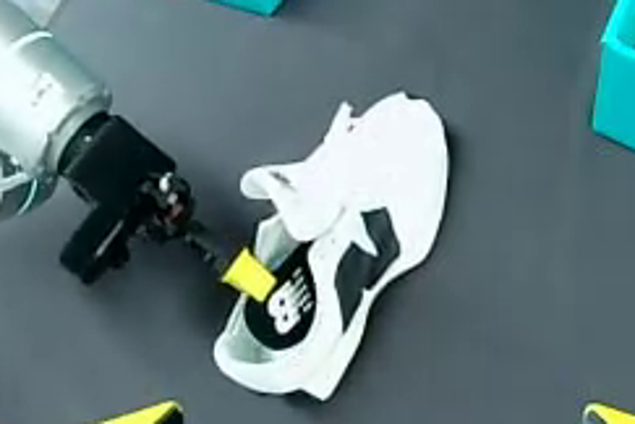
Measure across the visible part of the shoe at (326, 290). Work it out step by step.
True size ~ 23.6 cm
Endpoints: (309, 393), (356, 119)
Size in the image = sqrt((356 - 309)**2 + (393 - 119)**2) = 278 px
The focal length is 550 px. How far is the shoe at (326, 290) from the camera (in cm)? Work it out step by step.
Depth = focal length * true size / size in the image = 550 * 23.6 / 278 = 46.7 cm
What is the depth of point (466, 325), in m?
0.461
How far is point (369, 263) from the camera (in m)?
0.453
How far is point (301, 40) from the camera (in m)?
0.605
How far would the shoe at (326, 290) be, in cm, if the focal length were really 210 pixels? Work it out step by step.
Depth = focal length * true size / size in the image = 210 * 23.6 / 278 = 17.8 cm
